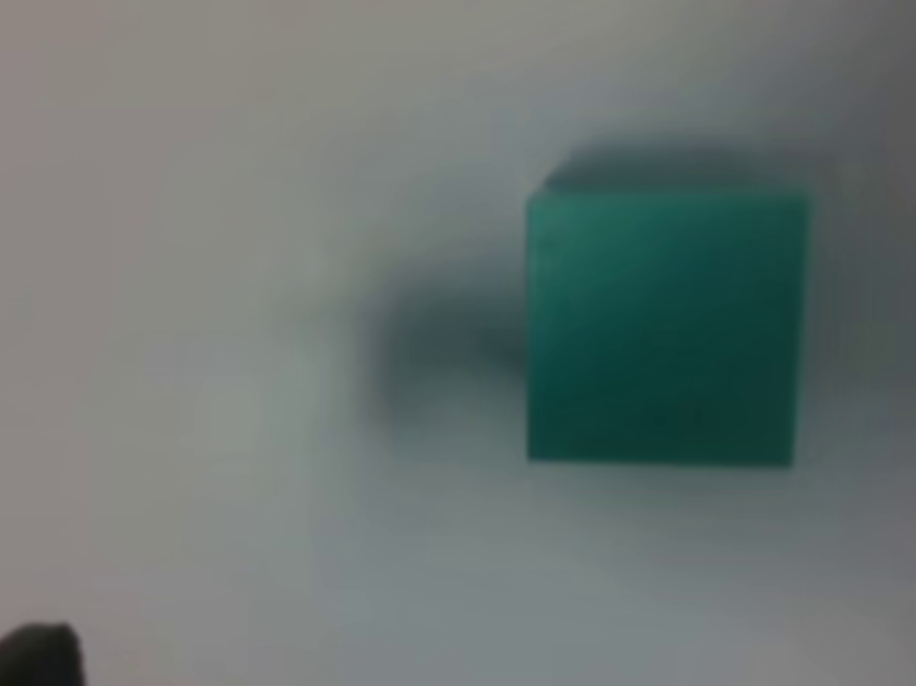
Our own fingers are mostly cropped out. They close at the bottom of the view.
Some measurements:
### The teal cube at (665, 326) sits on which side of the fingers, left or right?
My answer: right.

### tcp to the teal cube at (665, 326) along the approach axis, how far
Approximately 46 mm.

